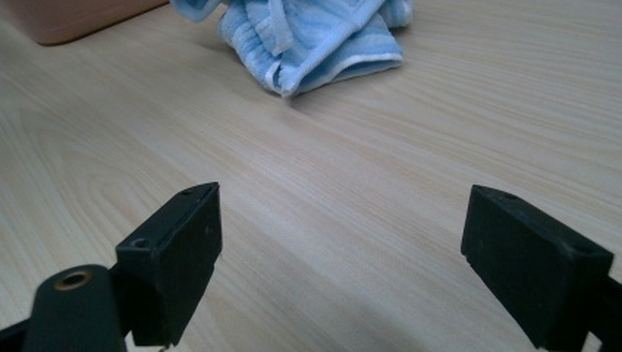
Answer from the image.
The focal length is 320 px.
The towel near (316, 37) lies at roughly 23 centimetres from the camera.
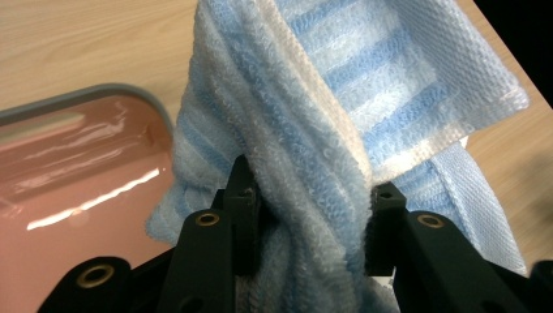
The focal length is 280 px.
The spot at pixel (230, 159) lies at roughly 11 centimetres from the camera.
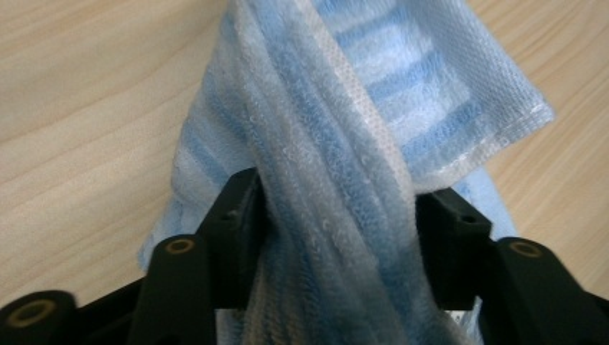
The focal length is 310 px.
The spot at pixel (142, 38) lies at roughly 14 centimetres from the camera.
